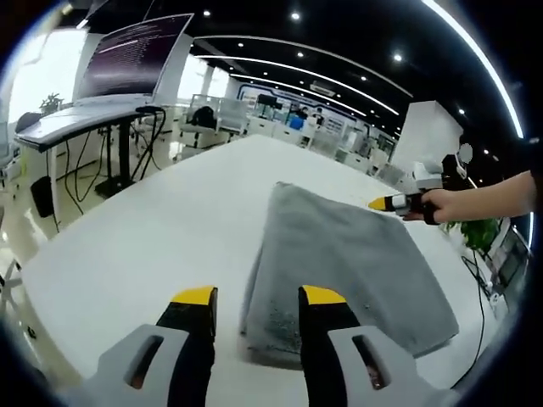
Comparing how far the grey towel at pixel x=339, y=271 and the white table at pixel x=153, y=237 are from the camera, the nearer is the white table.
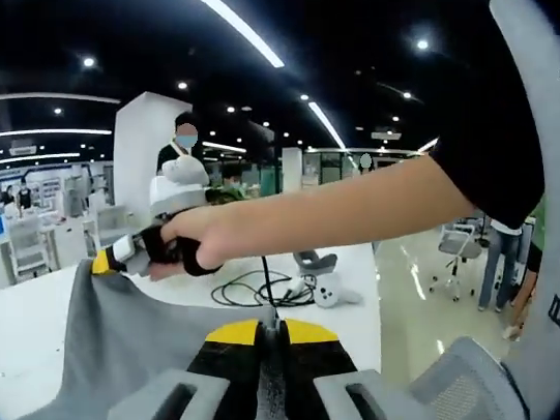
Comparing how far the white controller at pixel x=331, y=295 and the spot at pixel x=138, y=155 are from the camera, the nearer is the white controller at pixel x=331, y=295.
